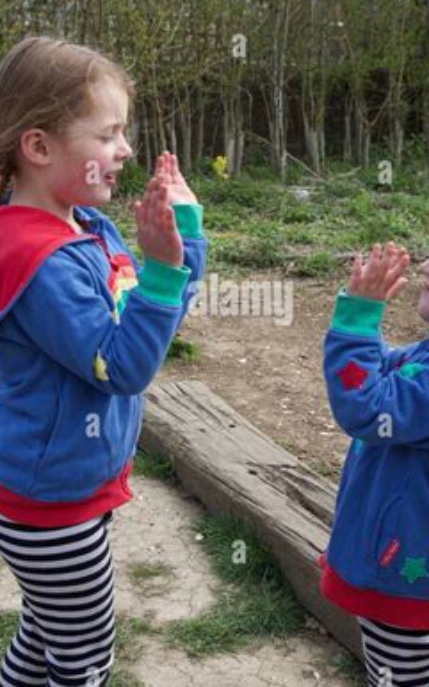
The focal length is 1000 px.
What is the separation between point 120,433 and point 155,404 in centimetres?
290

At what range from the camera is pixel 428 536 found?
1.75m

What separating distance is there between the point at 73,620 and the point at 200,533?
210cm

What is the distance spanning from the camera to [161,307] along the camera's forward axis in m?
1.62

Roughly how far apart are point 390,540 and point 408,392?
0.96 ft

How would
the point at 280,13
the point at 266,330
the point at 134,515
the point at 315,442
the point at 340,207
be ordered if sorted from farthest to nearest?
the point at 280,13 > the point at 340,207 > the point at 266,330 > the point at 315,442 > the point at 134,515

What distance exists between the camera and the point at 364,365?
1.66 m

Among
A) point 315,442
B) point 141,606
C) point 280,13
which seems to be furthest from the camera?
point 280,13

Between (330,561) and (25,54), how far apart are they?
108 centimetres

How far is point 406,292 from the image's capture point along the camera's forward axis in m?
7.58

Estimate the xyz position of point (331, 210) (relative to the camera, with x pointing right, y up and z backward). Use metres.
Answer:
(1.35, 1.52, -11.42)

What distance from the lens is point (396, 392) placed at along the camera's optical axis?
1.65m

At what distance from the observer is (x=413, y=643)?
179 centimetres

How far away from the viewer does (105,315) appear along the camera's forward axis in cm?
167

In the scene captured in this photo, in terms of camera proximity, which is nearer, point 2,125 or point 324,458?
point 2,125

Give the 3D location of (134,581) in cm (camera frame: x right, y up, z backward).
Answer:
(-28, -84, -352)

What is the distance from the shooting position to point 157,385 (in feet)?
16.1

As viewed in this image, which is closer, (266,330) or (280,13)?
(266,330)

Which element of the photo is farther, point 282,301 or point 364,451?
point 282,301

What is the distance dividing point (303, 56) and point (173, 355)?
1059cm

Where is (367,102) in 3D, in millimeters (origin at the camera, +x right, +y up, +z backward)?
(2802, 4409, -18160)

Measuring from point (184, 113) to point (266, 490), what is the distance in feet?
39.0

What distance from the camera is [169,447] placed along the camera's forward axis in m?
4.36
